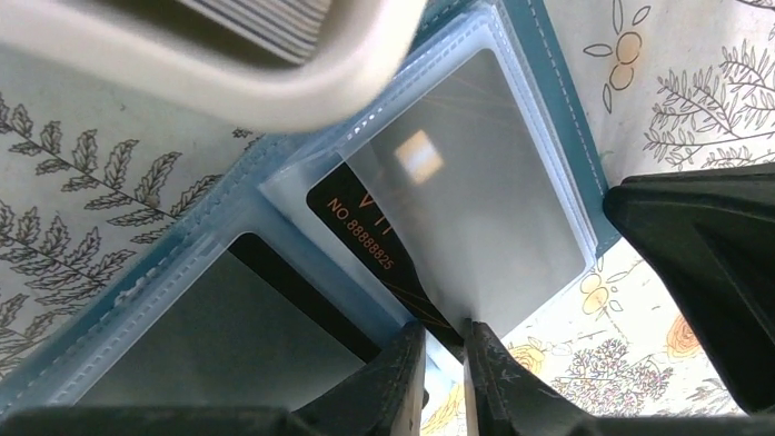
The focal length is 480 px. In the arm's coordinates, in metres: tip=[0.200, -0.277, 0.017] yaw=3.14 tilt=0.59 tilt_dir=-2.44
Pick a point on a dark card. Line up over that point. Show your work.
Dark card: pixel (353, 228)
Where the gripper would land: (446, 332)
Error right in the picture ≈ -0.027 m
Error up in the picture ≈ 0.043 m
Picture right, in the arm's axes = (cos(yaw), sin(yaw)) = (cos(3.14), sin(3.14)) = (-1.000, 0.002)
Picture up, in the arm's axes = (-sin(yaw), cos(yaw)) = (-0.002, -1.000)
Move = error right × picture right + error up × picture up = -0.027 × (-1.000, 0.002) + 0.043 × (-0.002, -1.000) = (0.027, -0.043) m
Goal = tip + move = (0.200, -0.277) + (0.027, -0.043) = (0.227, -0.320) m
Distance to move = √(0.027² + (-0.043)²) = 0.051 m
Lined up to begin with (within 0.02 m)? 0.051 ≥ 0.02, so no
